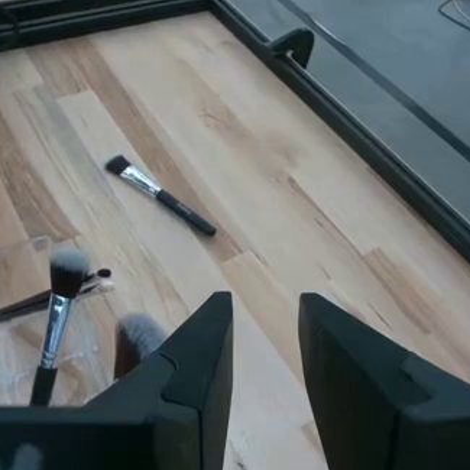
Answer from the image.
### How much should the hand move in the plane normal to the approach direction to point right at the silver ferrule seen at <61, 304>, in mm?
Left 99 mm, down 75 mm

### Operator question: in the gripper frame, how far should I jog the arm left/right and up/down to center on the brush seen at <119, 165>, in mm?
Left 110 mm, down 47 mm

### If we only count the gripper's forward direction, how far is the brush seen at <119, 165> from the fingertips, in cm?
35.0 cm

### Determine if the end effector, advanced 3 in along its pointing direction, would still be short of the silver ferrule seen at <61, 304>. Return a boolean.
True

